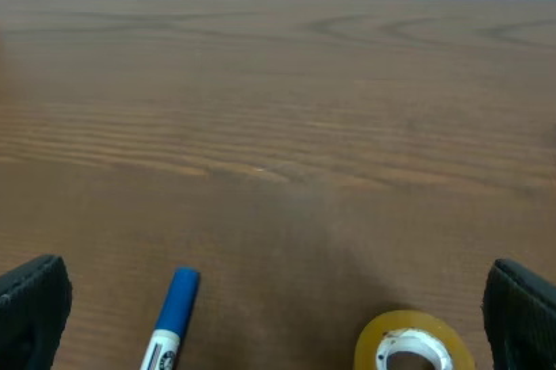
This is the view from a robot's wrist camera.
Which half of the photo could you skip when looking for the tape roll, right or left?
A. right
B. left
B. left
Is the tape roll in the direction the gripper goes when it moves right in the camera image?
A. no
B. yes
B. yes
